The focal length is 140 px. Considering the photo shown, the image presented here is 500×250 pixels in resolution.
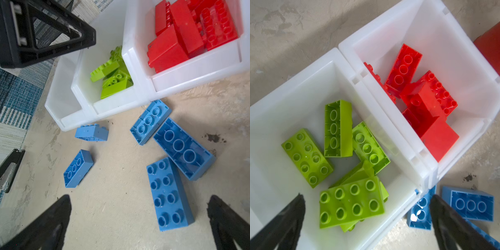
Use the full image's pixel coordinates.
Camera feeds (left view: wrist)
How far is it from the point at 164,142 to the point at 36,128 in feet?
1.89

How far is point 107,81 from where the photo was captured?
0.26m

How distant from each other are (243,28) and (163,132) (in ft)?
0.39

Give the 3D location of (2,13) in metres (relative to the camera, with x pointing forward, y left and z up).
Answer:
(0.119, 0.094, 0.081)

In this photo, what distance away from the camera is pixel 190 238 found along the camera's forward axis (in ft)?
0.44

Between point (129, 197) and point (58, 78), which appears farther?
point (58, 78)

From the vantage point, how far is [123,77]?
23.8 centimetres

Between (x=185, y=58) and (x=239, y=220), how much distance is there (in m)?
0.15

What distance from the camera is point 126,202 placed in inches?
7.89

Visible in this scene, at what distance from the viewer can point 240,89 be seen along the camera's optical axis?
5.57 inches

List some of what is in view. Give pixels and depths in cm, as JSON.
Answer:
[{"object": "studs-up blue lego", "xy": [170, 193], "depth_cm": 13.9}]

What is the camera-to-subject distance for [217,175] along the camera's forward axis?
0.440 ft

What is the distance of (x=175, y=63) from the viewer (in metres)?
0.17

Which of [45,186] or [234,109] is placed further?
[45,186]

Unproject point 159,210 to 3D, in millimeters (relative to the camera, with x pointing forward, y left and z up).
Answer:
(146, -37, -85)

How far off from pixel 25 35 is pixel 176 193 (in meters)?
0.20

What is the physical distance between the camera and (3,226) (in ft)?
1.64

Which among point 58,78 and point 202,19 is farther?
point 58,78
